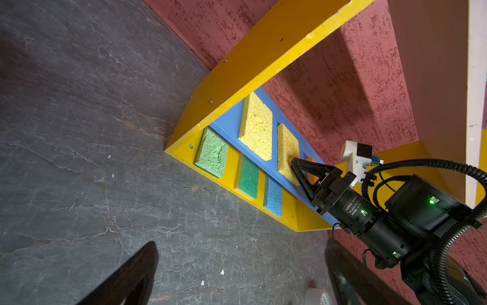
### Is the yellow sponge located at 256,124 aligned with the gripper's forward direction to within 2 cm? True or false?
False.

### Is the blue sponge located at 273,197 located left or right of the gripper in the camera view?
Right.

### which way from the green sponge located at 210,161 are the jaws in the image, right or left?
Right.

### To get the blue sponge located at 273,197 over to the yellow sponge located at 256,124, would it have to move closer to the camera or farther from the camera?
Closer.

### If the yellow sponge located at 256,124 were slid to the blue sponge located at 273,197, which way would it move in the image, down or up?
Down.

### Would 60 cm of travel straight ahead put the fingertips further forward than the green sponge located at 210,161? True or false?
True.

